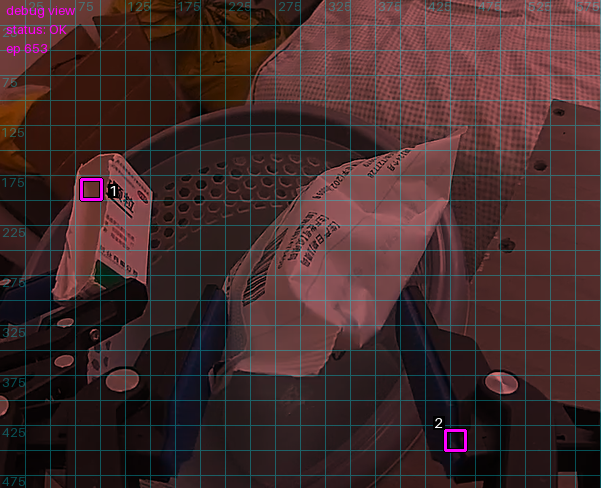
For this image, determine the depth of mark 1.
about 21.1 cm
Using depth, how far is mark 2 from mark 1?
about 20.4 cm
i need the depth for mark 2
about 7.0 cm
